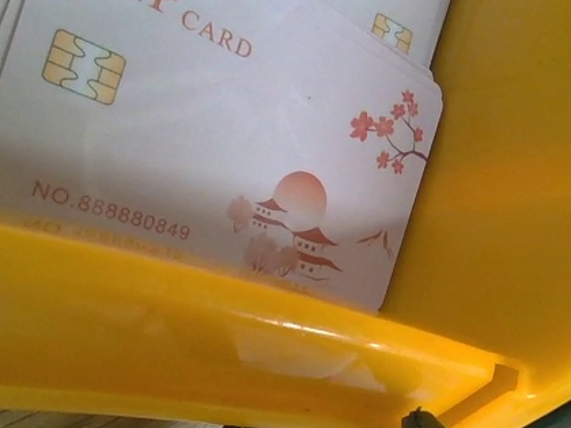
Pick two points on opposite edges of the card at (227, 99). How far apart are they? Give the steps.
Real size ~ 8.5 cm
Edges: (11, 41), (427, 154)
Size in pixels = sqrt((427 - 11)**2 + (154 - 41)**2) = 431 px
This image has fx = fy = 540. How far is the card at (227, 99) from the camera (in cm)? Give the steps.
Depth = focal length * real size / size in pixels = 540 * 8.5 / 431 = 10.6 cm
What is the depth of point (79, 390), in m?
0.072
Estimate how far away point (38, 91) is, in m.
0.087
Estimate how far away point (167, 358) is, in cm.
7.2
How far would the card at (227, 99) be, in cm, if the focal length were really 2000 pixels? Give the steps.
Depth = focal length * real size / size in pixels = 2000 * 8.5 / 431 = 39.4 cm
